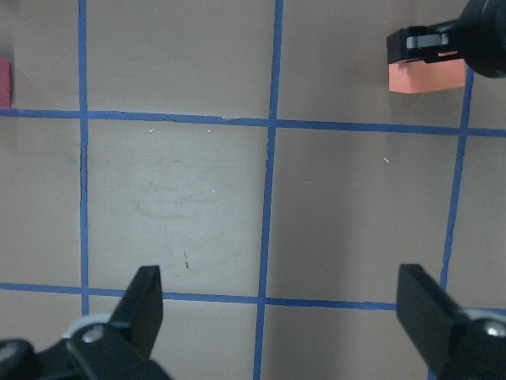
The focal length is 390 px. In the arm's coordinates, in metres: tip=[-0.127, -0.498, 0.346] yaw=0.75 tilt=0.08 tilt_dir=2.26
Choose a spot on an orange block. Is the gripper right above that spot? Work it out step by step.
Orange block: pixel (410, 77)
Going straight down, the gripper lands at: (264, 174)
Gap right in the picture ~ 0.159 m
Gap up in the picture ~ 0.110 m
Picture right, in the arm's axes = (cos(yaw), sin(yaw)) = (cos(0.75), sin(0.75)) = (0.732, 0.682)
Picture up, in the arm's axes = (-sin(yaw), cos(yaw)) = (-0.682, 0.732)
Move = gap right * picture right + gap up * picture up = 0.159 * (0.732, 0.682) + 0.110 * (-0.682, 0.732) = (0.041, 0.189) m
New position = tip + move = (-0.127, -0.498) + (0.041, 0.189) = (-0.086, -0.309) m
Distance to move = sqrt(0.041**2 + 0.189**2) = 0.193 m
Lined up (within 0.02 m)? 0.193 >= 0.02, so no
